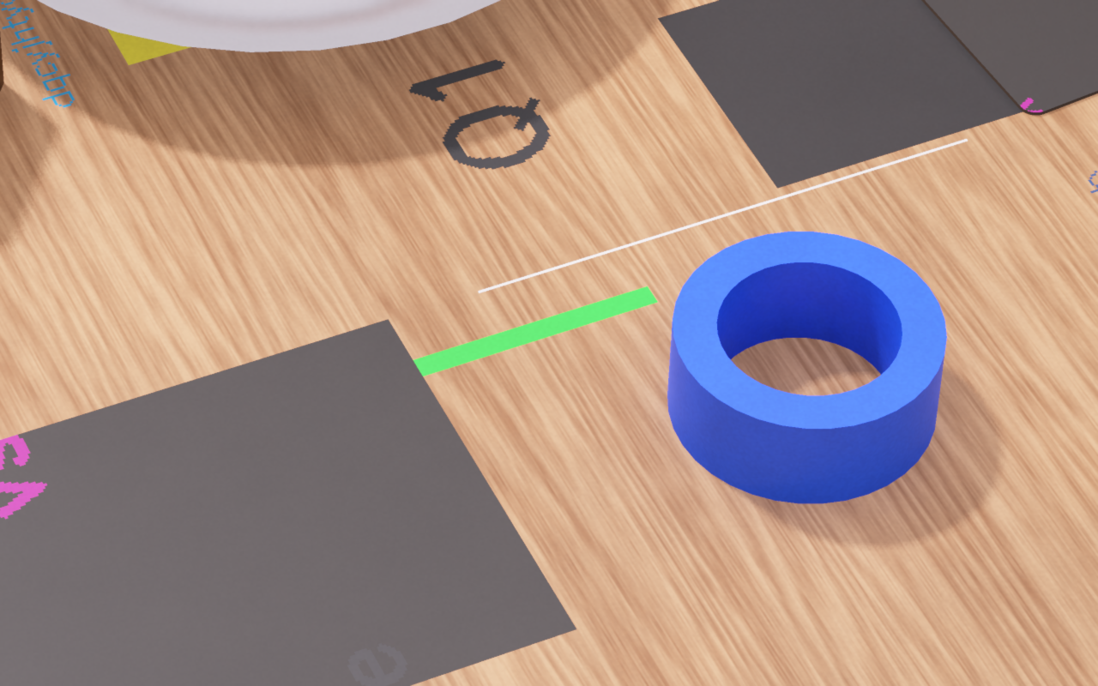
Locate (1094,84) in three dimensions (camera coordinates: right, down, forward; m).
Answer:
(0.102, -0.048, 0.877)

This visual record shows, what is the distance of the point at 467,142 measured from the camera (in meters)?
0.862

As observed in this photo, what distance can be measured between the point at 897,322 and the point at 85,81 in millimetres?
165

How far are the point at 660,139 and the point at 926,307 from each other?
0.077m

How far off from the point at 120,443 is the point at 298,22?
9.6 centimetres

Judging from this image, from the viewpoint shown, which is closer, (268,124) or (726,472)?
(726,472)

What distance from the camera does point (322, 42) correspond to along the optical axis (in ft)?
2.787

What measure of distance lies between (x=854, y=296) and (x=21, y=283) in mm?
148

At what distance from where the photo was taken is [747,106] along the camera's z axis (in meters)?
0.871

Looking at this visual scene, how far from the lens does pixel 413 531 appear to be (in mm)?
796

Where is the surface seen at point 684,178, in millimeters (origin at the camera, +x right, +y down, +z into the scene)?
(25, -30, 857)

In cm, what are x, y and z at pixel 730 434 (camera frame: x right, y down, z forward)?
(3.1, 1.6, 79.7)

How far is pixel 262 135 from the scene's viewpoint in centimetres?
86.2

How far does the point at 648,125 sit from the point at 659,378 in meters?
0.064

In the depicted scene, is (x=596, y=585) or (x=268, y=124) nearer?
(x=596, y=585)

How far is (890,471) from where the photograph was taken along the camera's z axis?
80.4 centimetres

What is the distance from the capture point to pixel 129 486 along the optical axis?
31.54 inches

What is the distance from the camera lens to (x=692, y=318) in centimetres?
80.6

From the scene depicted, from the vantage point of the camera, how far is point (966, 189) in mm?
857

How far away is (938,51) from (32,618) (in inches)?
8.47
